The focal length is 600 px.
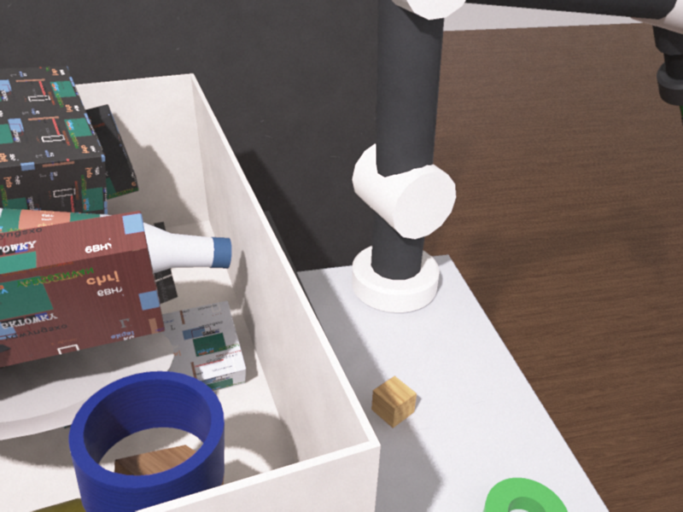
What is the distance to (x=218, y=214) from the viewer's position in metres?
0.762

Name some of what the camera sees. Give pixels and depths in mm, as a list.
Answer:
- block (394, 401): 580 mm

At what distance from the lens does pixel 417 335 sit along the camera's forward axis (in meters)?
0.700

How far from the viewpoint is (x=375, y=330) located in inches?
27.80

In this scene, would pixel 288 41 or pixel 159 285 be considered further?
pixel 288 41

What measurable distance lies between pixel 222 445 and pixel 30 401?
192 millimetres

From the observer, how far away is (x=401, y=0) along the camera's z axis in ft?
1.724

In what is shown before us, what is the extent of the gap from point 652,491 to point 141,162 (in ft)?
4.956

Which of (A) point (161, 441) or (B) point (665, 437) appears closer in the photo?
(A) point (161, 441)

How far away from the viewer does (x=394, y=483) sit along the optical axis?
0.541m

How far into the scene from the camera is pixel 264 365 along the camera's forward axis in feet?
2.051

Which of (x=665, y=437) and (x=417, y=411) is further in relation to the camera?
(x=665, y=437)

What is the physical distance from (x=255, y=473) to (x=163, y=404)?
16.0cm

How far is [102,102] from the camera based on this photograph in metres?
0.741

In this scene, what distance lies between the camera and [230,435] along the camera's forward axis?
0.574m

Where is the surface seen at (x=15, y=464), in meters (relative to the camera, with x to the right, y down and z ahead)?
(-0.295, 0.189, 0.544)

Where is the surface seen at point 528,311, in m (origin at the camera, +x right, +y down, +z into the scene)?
(0.665, 0.196, 2.142)

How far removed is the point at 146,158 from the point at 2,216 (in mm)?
330
